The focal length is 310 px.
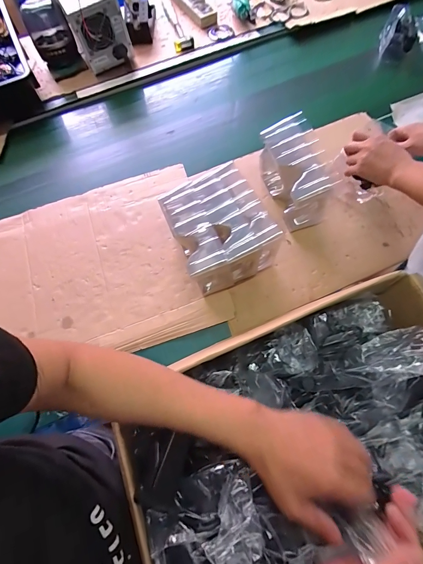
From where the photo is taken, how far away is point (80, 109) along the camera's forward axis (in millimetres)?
792

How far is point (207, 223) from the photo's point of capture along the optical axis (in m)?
0.51

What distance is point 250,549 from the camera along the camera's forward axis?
1.210 feet

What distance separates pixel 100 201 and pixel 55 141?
236 mm

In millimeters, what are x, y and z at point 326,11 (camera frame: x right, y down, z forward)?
(303, -711, 811)

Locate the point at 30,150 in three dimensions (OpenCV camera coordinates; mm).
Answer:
(-436, -318, 745)

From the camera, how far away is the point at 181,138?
76.5 cm

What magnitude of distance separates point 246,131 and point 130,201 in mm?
339

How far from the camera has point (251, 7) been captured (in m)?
0.82

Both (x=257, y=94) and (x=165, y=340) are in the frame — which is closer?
(x=165, y=340)

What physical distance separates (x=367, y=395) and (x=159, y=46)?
942mm

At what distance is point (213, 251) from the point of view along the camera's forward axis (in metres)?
0.51

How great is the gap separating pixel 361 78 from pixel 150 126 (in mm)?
545

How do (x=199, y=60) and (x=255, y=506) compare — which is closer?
(x=255, y=506)

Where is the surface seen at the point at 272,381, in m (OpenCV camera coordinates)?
(0.092, 0.150, 0.465)

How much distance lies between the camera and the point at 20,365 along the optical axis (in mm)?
258

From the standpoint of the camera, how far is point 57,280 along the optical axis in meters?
0.63

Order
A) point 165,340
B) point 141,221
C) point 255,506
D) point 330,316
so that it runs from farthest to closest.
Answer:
point 141,221
point 165,340
point 330,316
point 255,506

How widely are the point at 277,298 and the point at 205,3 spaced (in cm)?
78.4

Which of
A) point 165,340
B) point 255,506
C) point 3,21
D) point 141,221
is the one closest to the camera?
point 255,506

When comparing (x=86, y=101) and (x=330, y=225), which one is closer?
(x=330, y=225)

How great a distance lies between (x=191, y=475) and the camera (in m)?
0.41

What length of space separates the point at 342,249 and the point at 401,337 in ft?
0.72
